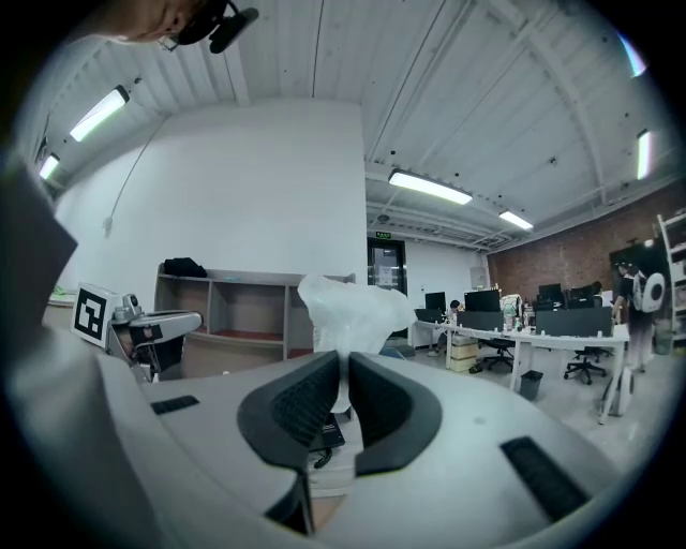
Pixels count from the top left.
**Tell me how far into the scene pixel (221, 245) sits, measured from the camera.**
Looks like 26.6 in.

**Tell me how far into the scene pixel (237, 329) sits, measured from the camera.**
Looks like 24.8 in.

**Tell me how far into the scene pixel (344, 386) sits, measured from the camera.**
Looks like 3.9 in.

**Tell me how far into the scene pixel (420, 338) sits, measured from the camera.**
Looks like 139.7 in.

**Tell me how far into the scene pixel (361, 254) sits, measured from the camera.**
Looks like 31.4 in.

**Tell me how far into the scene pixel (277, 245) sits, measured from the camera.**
Looks like 28.6 in.

